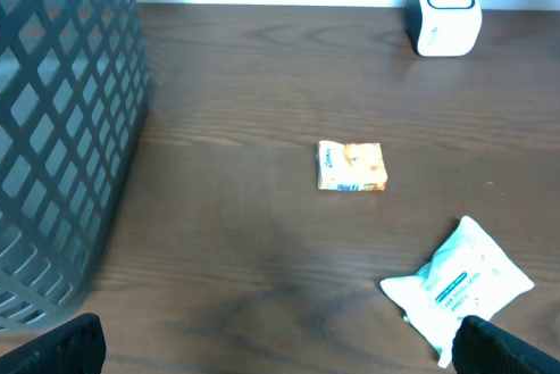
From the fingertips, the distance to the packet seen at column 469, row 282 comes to 293 mm.
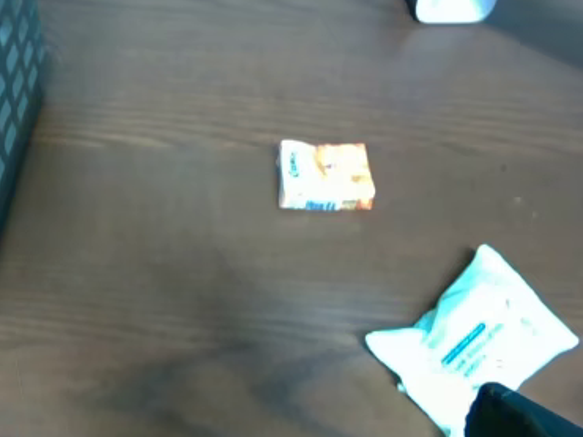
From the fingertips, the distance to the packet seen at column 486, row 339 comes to 292 mm.
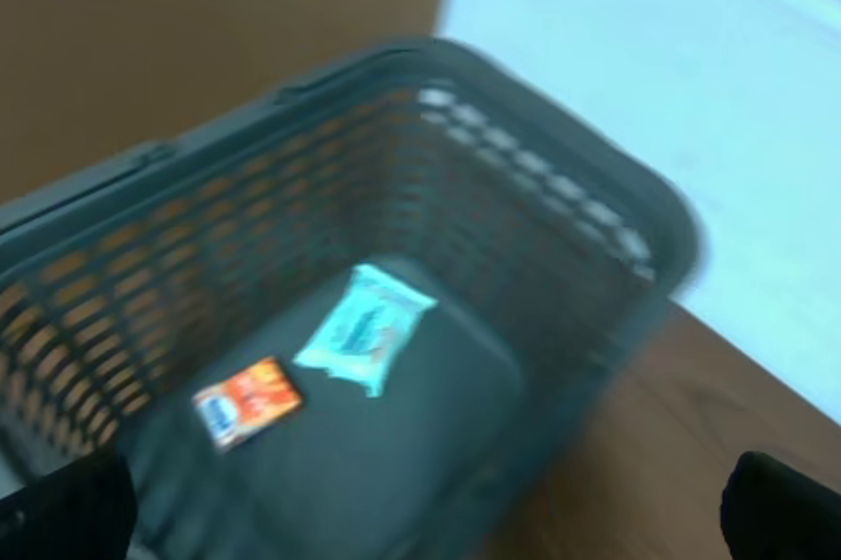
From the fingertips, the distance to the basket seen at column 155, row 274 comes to 392 mm.
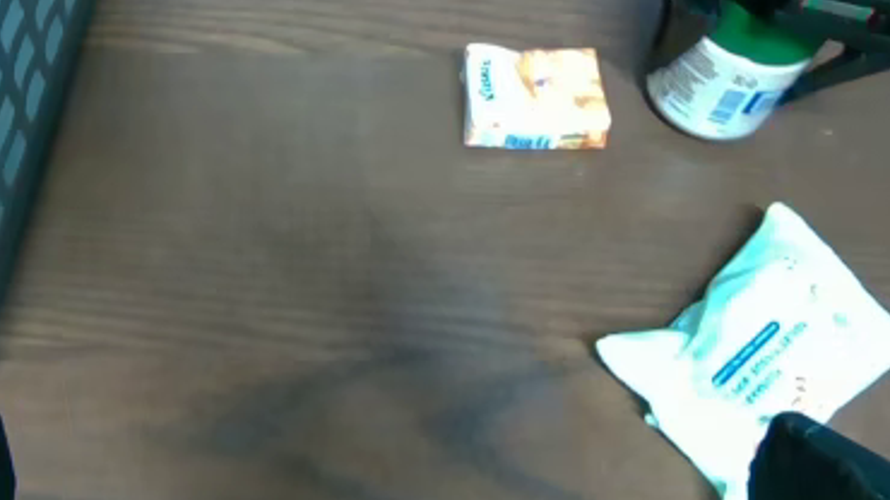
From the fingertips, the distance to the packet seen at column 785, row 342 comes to 293 mm.
